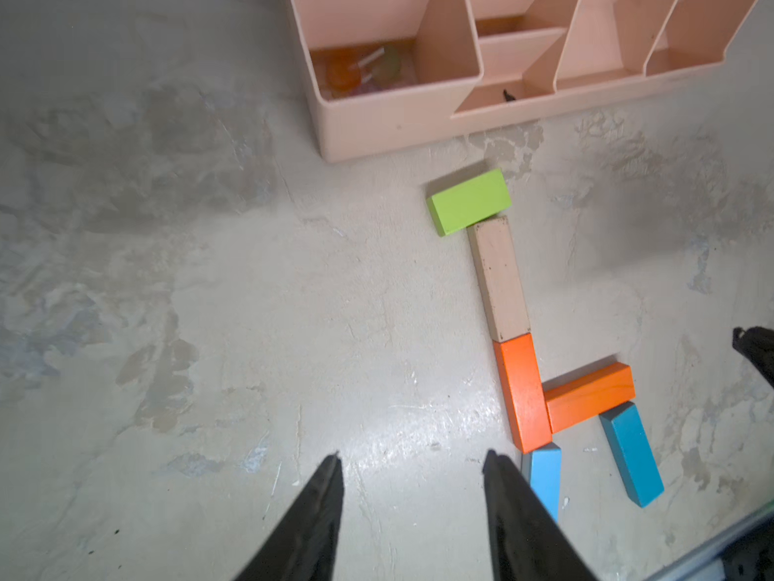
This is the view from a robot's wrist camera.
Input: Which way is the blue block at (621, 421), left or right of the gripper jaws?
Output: Right for the blue block at (621, 421).
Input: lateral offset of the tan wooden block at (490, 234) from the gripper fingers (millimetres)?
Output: About 52 millimetres right.
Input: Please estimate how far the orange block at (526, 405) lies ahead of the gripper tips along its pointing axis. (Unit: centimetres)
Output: About 13.8 centimetres, forward only.
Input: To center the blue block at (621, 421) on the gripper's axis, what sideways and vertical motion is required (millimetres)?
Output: The alignment correction needed for the blue block at (621, 421) in the gripper frame is 178 millimetres right and 147 millimetres down.
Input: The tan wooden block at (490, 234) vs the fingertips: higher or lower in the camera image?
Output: The tan wooden block at (490, 234) is higher in the camera image.
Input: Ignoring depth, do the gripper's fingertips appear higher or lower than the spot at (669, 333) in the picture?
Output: In the picture, the gripper's fingertips appear lower than the spot at (669, 333).
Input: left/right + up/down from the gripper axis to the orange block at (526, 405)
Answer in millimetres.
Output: Shift 84 millimetres right and 115 millimetres down.
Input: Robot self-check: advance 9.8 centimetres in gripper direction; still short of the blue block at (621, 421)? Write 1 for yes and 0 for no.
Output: 1
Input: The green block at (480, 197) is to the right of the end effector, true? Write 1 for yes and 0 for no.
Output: 1
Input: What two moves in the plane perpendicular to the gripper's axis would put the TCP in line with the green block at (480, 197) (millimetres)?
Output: It's 43 millimetres right and 31 millimetres up in the gripper's frame.
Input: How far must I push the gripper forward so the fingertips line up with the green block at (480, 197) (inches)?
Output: Roughly 7.5 inches ahead of the tips.
